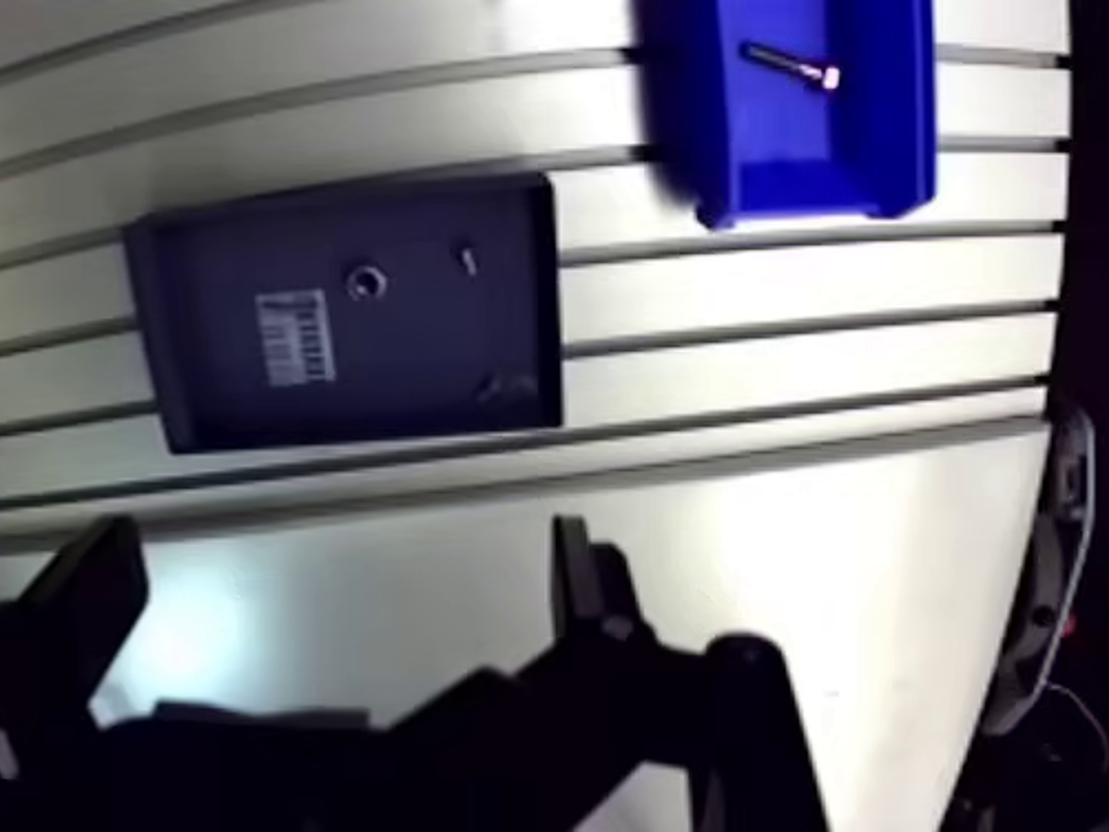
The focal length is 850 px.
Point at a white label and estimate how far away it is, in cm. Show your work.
Position in the image: (293, 310)
Edges: (290, 293), (302, 383)
Size in pixels = sqrt((302 - 290)^2 + (383 - 293)^2) = 91 px
Physical size: about 4.8 cm
Distance from the camera = focal length * physical size / size in pixels = 850 * 4.8 / 91 = 44.8 cm
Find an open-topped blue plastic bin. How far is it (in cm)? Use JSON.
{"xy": [784, 149], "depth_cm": 39.4}
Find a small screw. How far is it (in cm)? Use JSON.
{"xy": [820, 74], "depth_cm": 36.4}
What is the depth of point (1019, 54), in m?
0.374
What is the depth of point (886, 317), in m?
0.444
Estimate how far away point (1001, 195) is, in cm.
40.5
